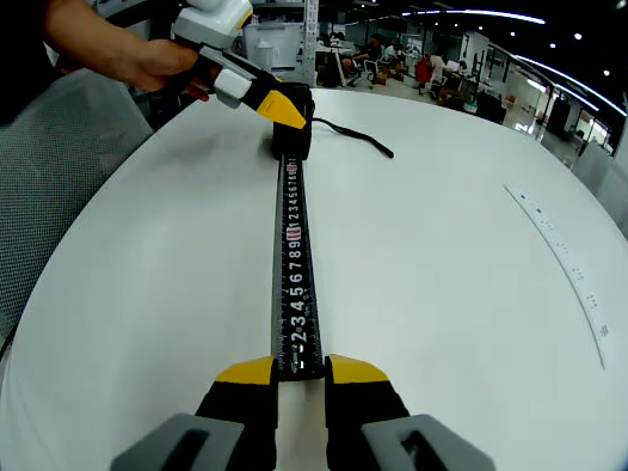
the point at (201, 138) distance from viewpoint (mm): 343
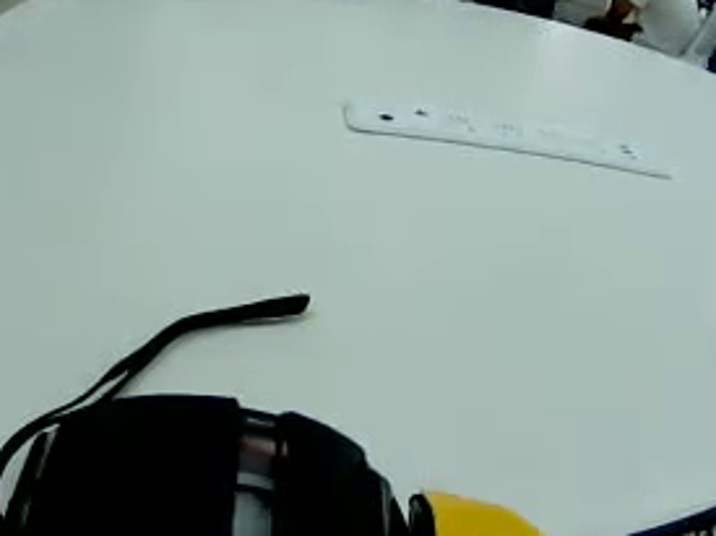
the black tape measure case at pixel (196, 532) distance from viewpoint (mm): 81
